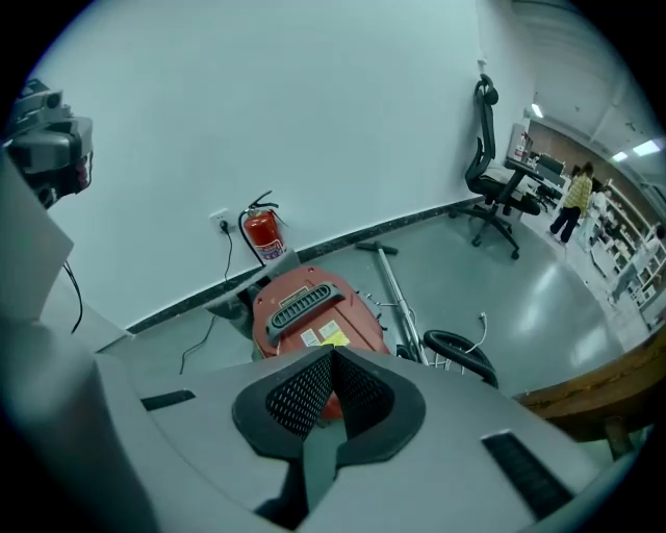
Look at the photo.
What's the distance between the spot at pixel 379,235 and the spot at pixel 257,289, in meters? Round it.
Around 0.93 m

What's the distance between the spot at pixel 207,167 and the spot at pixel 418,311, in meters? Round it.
Around 1.08 m

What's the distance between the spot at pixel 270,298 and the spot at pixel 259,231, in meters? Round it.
Around 0.40 m

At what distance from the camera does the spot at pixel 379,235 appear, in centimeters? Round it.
Around 107 cm

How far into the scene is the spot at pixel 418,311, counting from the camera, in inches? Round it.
Around 27 in

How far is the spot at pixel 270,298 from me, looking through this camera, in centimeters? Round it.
Around 28 cm

